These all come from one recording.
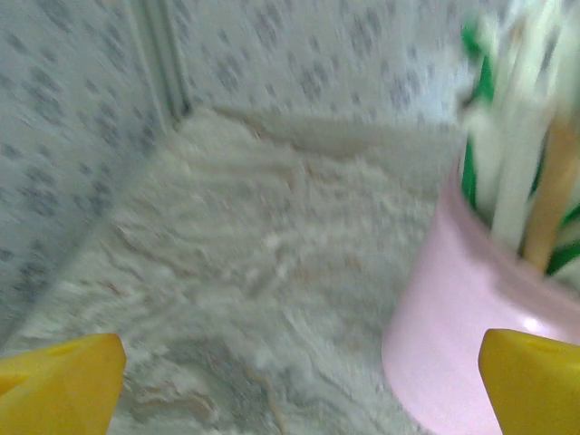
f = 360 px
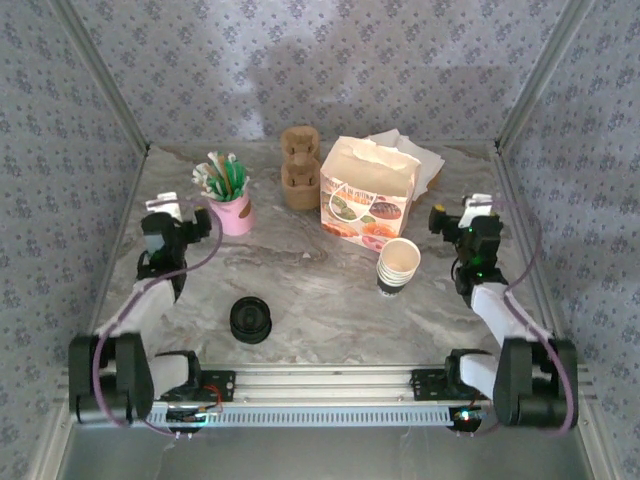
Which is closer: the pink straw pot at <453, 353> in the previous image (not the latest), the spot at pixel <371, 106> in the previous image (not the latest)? The pink straw pot at <453, 353> in the previous image (not the latest).
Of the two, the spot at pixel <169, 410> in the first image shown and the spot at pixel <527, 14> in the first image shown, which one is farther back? The spot at pixel <169, 410> in the first image shown.
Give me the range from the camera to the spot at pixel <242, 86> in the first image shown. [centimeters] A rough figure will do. 49 centimeters.
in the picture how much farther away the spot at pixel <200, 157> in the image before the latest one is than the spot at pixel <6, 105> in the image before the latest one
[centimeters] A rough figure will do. 13 centimeters.
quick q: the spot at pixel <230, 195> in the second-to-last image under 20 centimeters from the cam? No.
